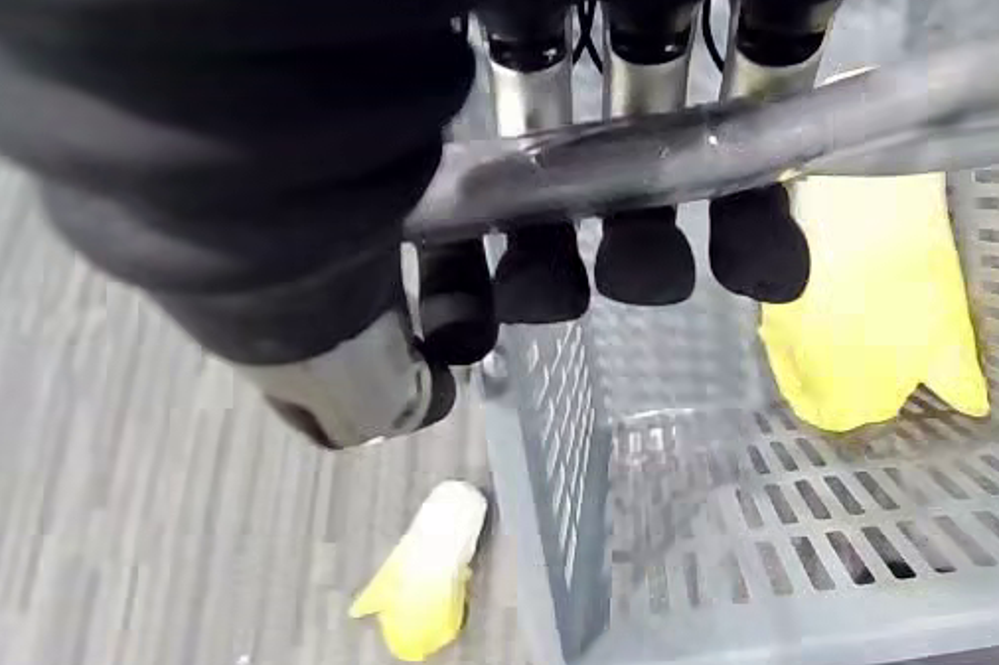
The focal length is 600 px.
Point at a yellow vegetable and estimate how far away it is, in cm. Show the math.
Location: (415, 596)
Edges: (398, 545), (467, 595)
Size in pixels = √((467 - 398)² + (595 - 545)²) = 85 px
Physical size ≈ 8.9 cm
Distance from the camera = focal length × physical size / size in pixels = 600 × 8.9 / 85 = 62.8 cm
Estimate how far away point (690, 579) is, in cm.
24.1
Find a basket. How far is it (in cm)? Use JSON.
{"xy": [703, 541], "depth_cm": 25.7}
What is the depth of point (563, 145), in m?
0.100
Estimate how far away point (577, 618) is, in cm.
21.8
